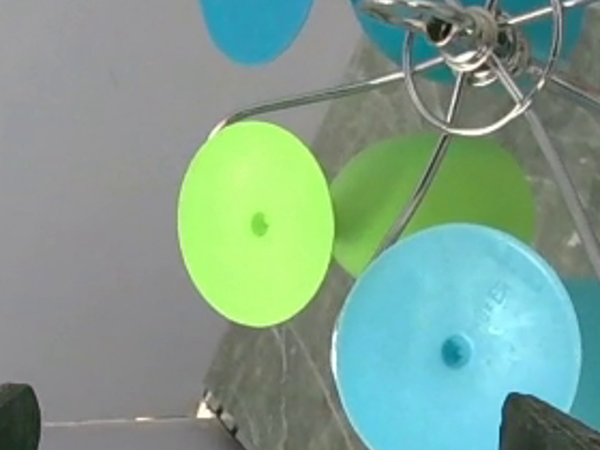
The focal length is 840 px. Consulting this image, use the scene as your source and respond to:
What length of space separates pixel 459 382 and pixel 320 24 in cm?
52.3

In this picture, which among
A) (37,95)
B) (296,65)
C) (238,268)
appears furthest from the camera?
(296,65)

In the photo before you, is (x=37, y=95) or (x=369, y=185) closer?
(x=369, y=185)

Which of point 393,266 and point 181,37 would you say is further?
point 181,37

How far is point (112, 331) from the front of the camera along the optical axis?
73.8 cm

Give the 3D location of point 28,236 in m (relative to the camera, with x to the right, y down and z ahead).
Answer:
(-0.209, 0.009, 0.642)

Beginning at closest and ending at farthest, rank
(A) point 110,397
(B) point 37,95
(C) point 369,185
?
1. (C) point 369,185
2. (B) point 37,95
3. (A) point 110,397

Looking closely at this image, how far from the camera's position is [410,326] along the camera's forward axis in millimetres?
250

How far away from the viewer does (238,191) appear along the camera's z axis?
31.7cm

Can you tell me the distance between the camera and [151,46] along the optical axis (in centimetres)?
63.3

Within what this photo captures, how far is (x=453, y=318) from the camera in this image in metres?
0.244

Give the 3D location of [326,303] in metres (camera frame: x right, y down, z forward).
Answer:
(0.023, 0.069, 0.735)

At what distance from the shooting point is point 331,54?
739 mm

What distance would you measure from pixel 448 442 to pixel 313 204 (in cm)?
9.8

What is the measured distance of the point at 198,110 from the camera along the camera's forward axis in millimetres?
686

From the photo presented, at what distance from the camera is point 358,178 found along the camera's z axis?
37.4 cm

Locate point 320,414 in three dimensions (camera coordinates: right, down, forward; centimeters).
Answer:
(1.8, 16.6, 72.5)

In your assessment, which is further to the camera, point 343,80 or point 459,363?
point 343,80

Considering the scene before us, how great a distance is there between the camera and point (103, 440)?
75.1cm

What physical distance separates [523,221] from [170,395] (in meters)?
0.506

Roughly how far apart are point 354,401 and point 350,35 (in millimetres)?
535

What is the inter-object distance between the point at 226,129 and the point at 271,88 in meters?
0.411

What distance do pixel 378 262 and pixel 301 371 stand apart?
1.667ft
